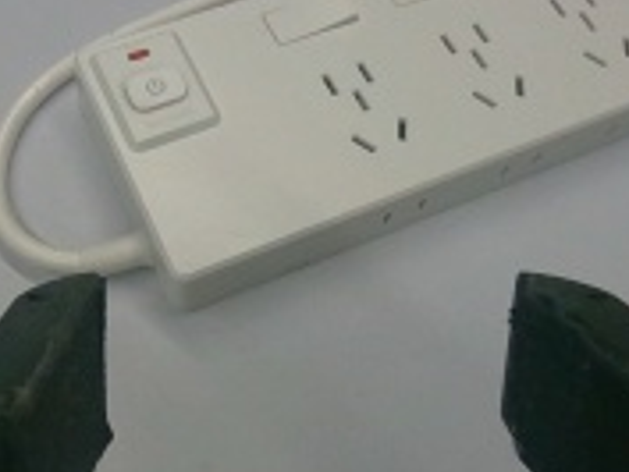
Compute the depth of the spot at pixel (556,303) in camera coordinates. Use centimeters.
Approximately 9.4cm.

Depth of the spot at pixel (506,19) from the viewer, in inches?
Estimated at 10.6in.

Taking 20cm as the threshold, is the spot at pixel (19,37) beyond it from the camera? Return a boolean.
True

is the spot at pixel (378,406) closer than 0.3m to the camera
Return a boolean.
True

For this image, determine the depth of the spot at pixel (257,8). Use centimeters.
25.6cm or so.

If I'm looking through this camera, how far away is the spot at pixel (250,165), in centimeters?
Roughly 22.9cm.

